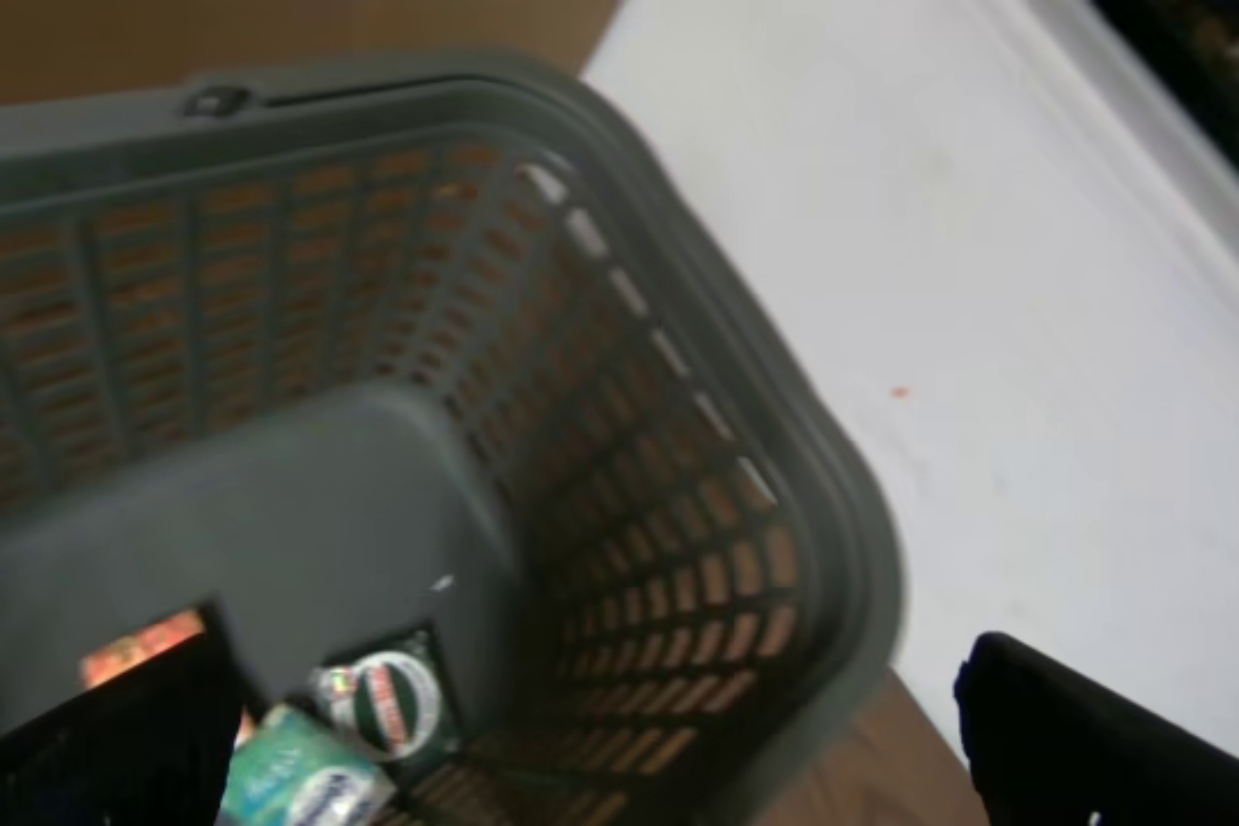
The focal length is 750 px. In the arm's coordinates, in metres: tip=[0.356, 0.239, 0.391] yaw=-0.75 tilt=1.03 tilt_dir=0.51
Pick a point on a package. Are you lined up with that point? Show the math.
Package: pixel (304, 781)
Going straight down, the gripper lands at: (274, 774)
Offset right in the picture ≈ 0.013 m
Offset up in the picture ≈ -0.002 m
Picture right, in the arm's axes = (cos(yaw), sin(yaw)) = (cos(-0.75), sin(-0.75)) = (0.732, -0.682)
Picture up, in the arm's axes = (-sin(yaw), cos(yaw)) = (0.682, 0.732)
Move = offset right × picture right + offset up × picture up = 0.013 × (0.732, -0.682) + (-0.002) × (0.682, 0.732) = (0.008, -0.010) m
Target = tip + move = (0.356, 0.239) + (0.008, -0.010) = (0.364, 0.229) m
Distance to move = √(0.008² + (-0.010)²) = 0.013 m
Lined up (within 0.02 m)? 0.013 < 0.02, so yes
